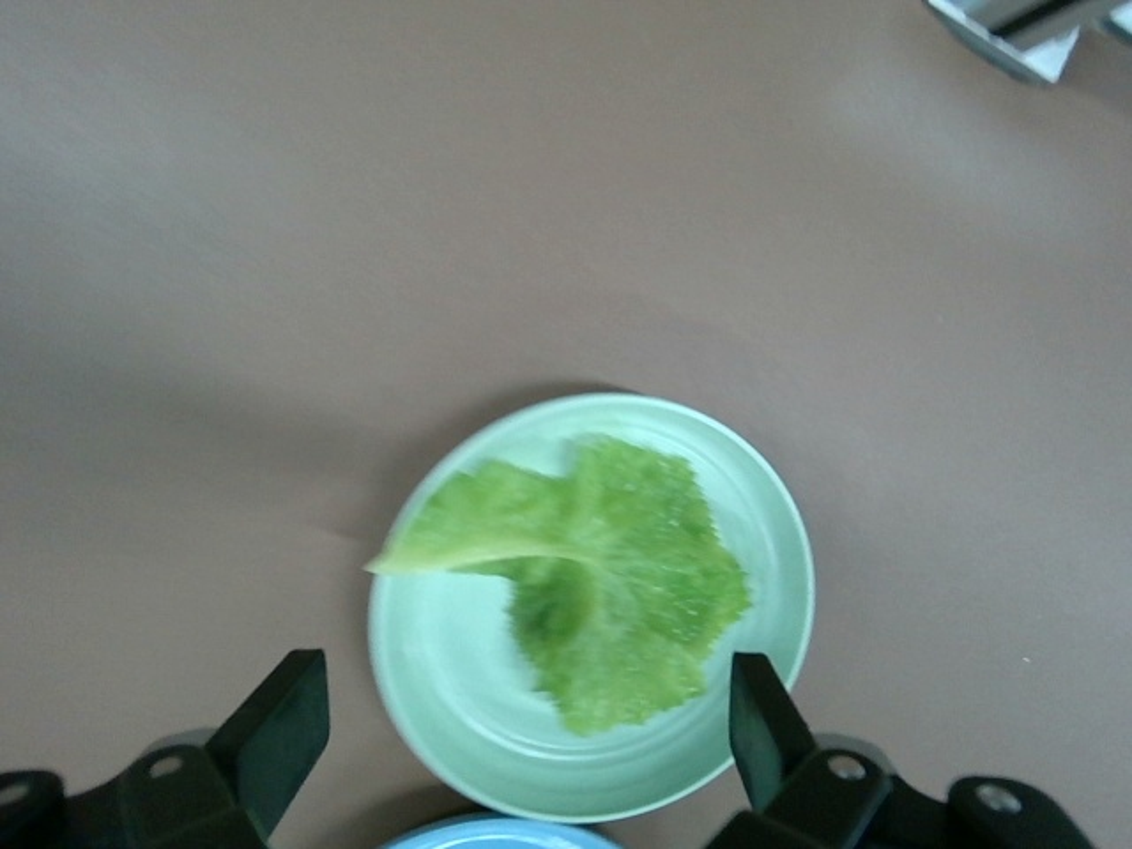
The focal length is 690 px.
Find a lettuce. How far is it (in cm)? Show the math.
Pixel: (623, 573)
Edges: (520, 648), (673, 456)
Size in the image = √((673 − 520)² + (648 − 456)²) = 246 px
Actual size ≈ 11.3 cm
Depth = focal length × actual size ÷ size in the image = 690 × 11.3 ÷ 246 = 31.7 cm
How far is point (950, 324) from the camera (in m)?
0.34
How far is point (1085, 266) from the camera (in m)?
0.35
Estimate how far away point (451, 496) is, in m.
0.28
